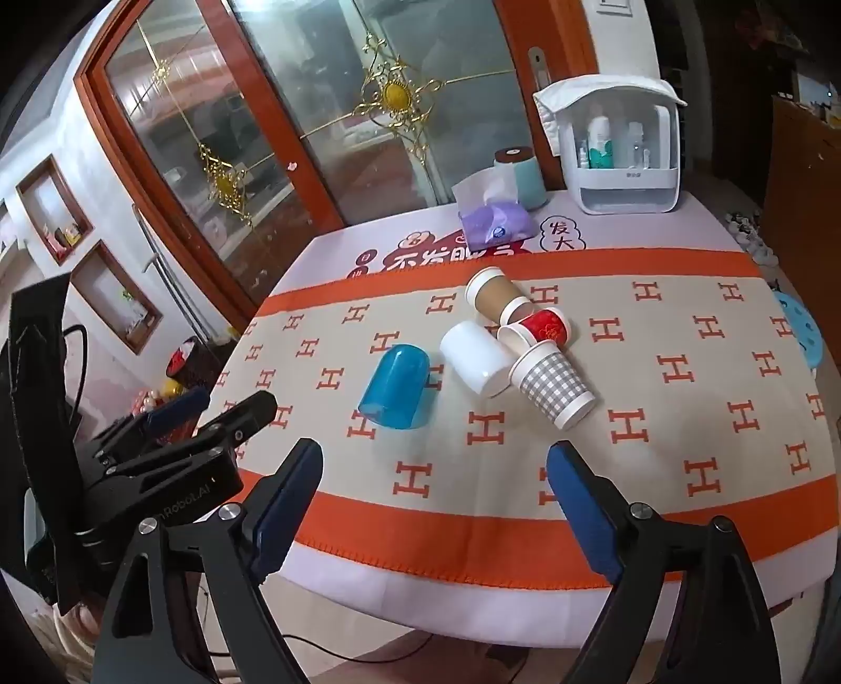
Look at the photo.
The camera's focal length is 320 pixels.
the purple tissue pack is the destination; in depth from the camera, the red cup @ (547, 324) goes farther
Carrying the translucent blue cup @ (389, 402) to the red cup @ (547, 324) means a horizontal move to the right in the frame.
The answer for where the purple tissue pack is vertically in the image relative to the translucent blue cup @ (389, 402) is up.
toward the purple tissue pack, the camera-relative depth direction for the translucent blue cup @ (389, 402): farther
